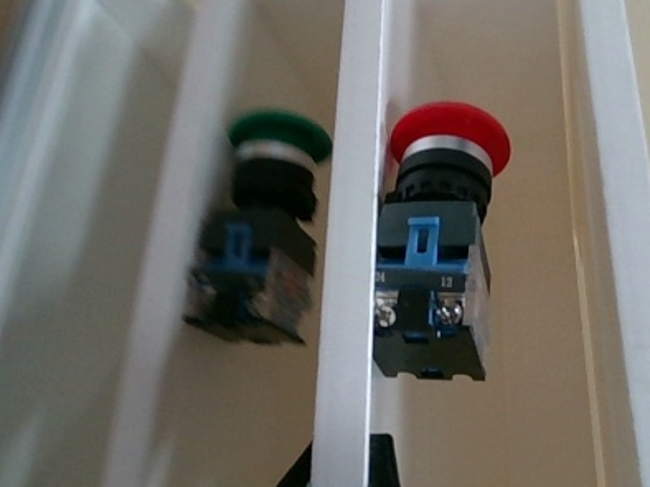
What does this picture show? It shows two push-button switches, one with a green cap and one with a red cap, separated by a pale divider.
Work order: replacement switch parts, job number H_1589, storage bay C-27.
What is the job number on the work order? The job number is H_1589.
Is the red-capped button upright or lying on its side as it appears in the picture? Upright, cap at the top
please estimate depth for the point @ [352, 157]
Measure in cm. 16.9
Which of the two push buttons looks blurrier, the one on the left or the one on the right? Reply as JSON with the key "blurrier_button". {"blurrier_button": "left"}
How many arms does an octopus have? An octopus has eight arms.
